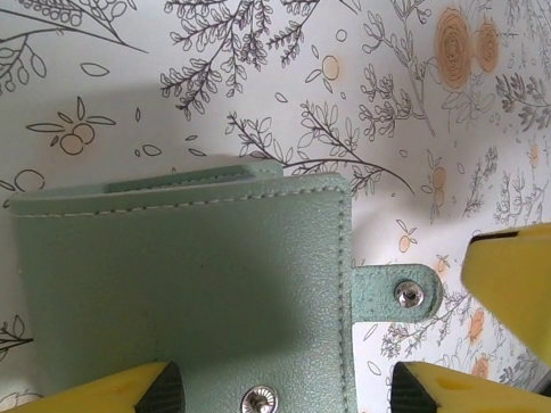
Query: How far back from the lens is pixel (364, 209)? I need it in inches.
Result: 7.2 in.
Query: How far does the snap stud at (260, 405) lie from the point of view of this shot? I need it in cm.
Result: 10.6 cm.
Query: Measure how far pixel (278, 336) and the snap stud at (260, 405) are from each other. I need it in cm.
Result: 1.8 cm.
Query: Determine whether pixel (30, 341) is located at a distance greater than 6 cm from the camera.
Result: Yep.
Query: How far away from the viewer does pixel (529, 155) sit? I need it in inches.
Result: 12.1 in.
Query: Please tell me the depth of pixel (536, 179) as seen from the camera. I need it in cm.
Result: 32.2 cm.
